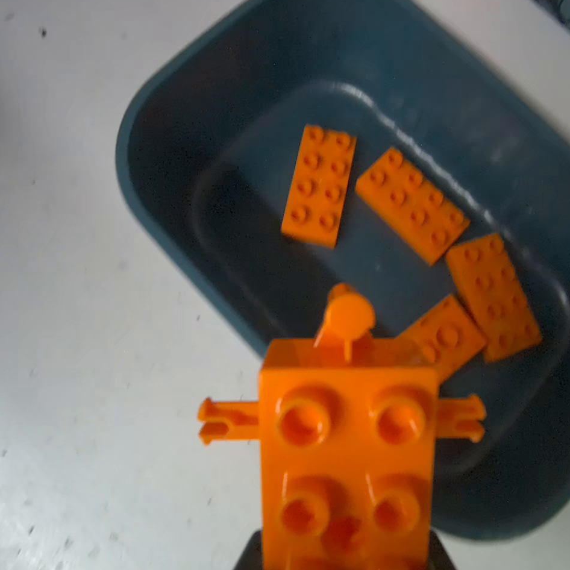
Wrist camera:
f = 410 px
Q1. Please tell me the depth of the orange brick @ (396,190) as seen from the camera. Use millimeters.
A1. I'd estimate 233 millimeters.

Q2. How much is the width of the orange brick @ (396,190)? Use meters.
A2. Around 0.035 meters across.

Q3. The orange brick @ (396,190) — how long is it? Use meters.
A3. 0.063 meters.

